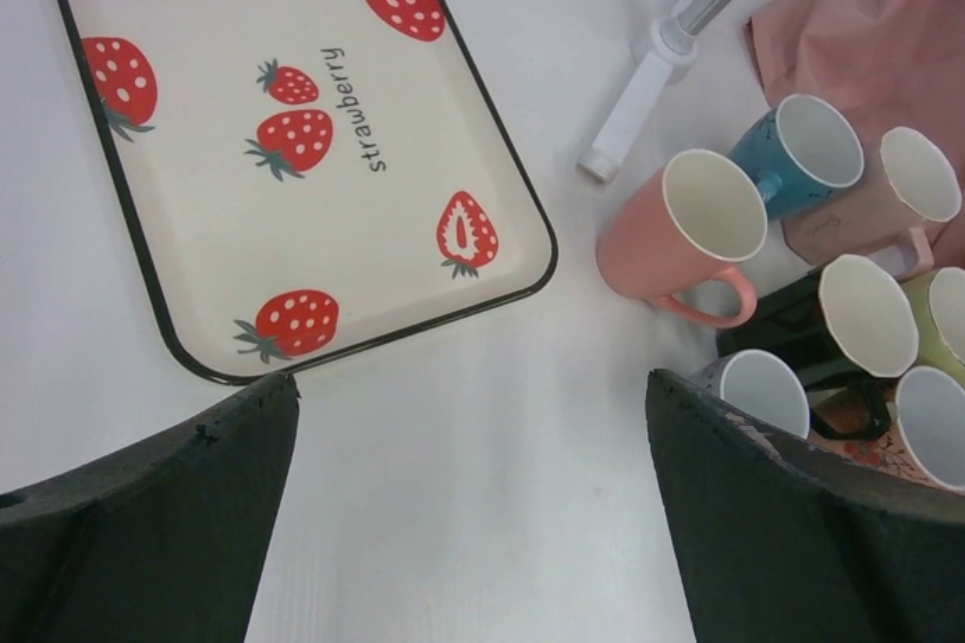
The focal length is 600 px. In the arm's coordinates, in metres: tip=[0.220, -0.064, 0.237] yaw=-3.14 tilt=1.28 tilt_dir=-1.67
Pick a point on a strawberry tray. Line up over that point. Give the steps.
Strawberry tray: pixel (339, 224)
Going straight down, the gripper lands at: (350, 481)
Gap right in the picture ≈ -0.021 m
Gap up in the picture ≈ 0.165 m
Picture right, in the arm's axes = (cos(yaw), sin(yaw)) = (cos(-3.14), sin(-3.14)) = (-1.000, -0.002)
Picture up, in the arm's axes = (-sin(yaw), cos(yaw)) = (0.002, -1.000)
Move = gap right × picture right + gap up × picture up = -0.021 × (-1.000, -0.002) + 0.165 × (0.002, -1.000) = (0.021, -0.165) m
Goal = tip + move = (0.220, -0.064) + (0.021, -0.165) = (0.241, -0.229) m
Length of the move = √(0.021² + (-0.165)²) = 0.166 m
Lined up to begin with (within 0.02 m)? 0.166 ≥ 0.02, so no
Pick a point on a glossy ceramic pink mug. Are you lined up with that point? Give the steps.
Glossy ceramic pink mug: pixel (650, 270)
Going straight down, the gripper lands at: (350, 481)
Gap right in the picture ≈ 0.186 m
Gap up in the picture ≈ 0.139 m
Picture right, in the arm's axes = (cos(yaw), sin(yaw)) = (cos(-3.14), sin(-3.14)) = (-1.000, -0.002)
Picture up, in the arm's axes = (-sin(yaw), cos(yaw)) = (0.002, -1.000)
Move = gap right × picture right + gap up × picture up = 0.186 × (-1.000, -0.002) + 0.139 × (0.002, -1.000) = (-0.186, -0.139) m
Goal = tip + move = (0.220, -0.064) + (-0.186, -0.139) = (0.034, -0.203) m
Length of the move = √((-0.186)² + (-0.139)²) = 0.232 m
Lined up (within 0.02 m)? 0.232 ≥ 0.02, so no
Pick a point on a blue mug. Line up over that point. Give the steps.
Blue mug: pixel (798, 152)
Going straight down, the gripper lands at: (350, 481)
Gap right in the picture ≈ 0.309 m
Gap up in the picture ≈ 0.242 m
Picture right, in the arm's axes = (cos(yaw), sin(yaw)) = (cos(-3.14), sin(-3.14)) = (-1.000, -0.002)
Picture up, in the arm's axes = (-sin(yaw), cos(yaw)) = (0.002, -1.000)
Move = gap right × picture right + gap up × picture up = 0.309 × (-1.000, -0.002) + 0.242 × (0.002, -1.000) = (-0.309, -0.243) m
Goal = tip + move = (0.220, -0.064) + (-0.309, -0.243) = (-0.089, -0.307) m
Length of the move = √((-0.309)² + (-0.243)²) = 0.393 m
Lined up to begin with (within 0.02 m)? 0.393 ≥ 0.02, so no
